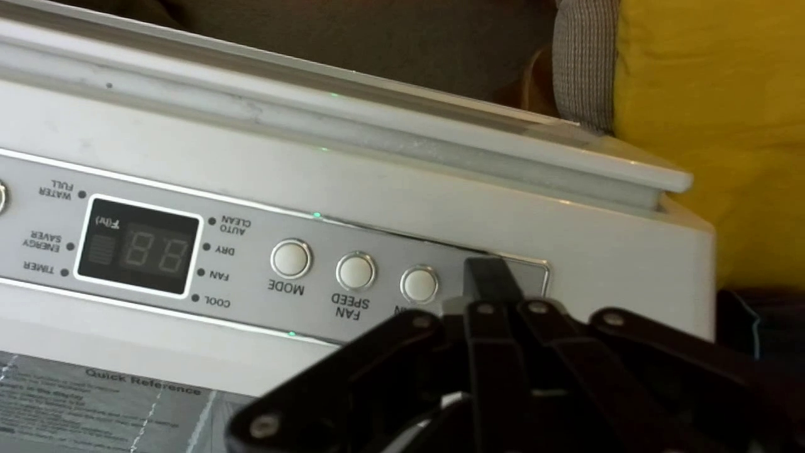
Operator: Planning a pinch grasp on the white button: how wide is it?
Robot: 1.6 centimeters.
Operator: What's the spatial distance between the white button seen at x=355, y=271 and the dark display seen at x=138, y=245?
Robot: 8.4 centimeters.
